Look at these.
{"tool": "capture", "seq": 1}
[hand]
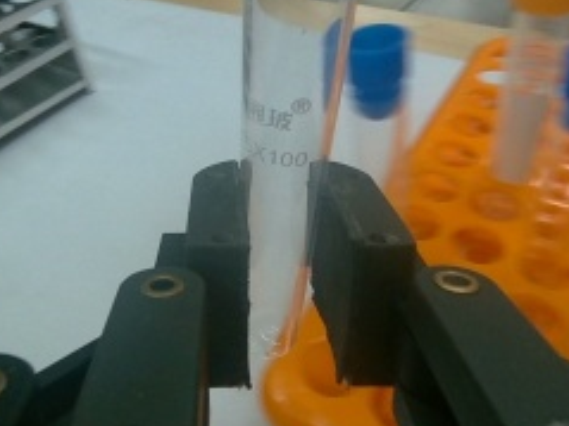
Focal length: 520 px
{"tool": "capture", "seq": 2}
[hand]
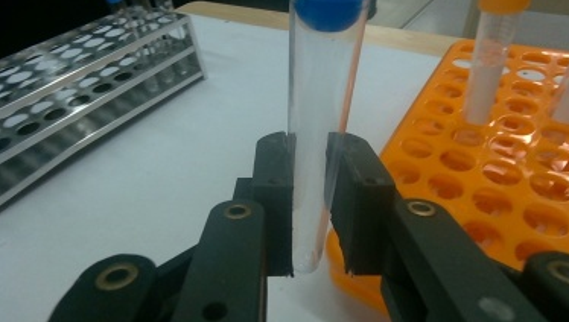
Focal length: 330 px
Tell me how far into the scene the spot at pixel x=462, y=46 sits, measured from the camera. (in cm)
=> 27.8
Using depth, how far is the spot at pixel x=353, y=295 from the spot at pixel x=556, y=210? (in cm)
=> 10.4
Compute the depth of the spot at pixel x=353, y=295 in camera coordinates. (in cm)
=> 17.0
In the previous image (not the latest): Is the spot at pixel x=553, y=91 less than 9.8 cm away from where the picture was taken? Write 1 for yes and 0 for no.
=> 0
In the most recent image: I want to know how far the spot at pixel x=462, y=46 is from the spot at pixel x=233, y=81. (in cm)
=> 23.1
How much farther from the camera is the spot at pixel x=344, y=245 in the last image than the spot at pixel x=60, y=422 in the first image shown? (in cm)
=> 2.4
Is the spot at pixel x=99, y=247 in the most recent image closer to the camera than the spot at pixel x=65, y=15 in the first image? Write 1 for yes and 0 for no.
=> 1
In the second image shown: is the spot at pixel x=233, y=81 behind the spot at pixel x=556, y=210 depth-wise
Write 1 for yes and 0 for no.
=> 1
